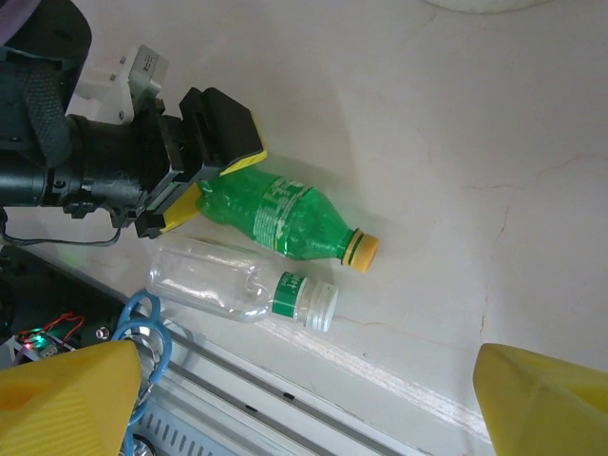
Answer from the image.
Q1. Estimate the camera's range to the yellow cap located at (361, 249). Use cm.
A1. 29

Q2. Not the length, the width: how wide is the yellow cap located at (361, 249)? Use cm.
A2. 2

